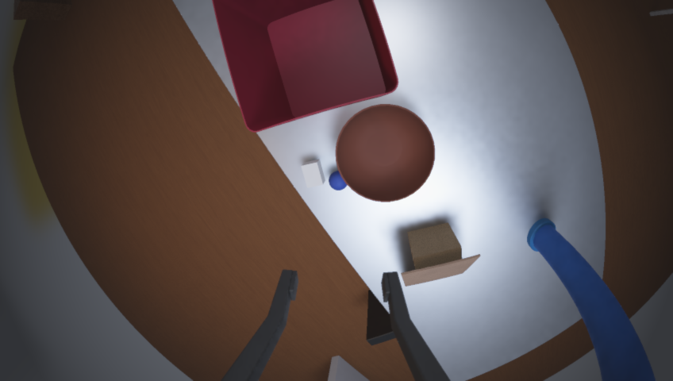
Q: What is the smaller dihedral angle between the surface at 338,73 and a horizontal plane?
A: 0 degrees
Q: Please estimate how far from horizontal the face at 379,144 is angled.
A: 0 degrees
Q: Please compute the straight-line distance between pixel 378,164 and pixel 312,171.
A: 5.3 inches
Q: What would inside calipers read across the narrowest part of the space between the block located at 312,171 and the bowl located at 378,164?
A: 2.0 inches
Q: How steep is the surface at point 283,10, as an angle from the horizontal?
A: 90 degrees
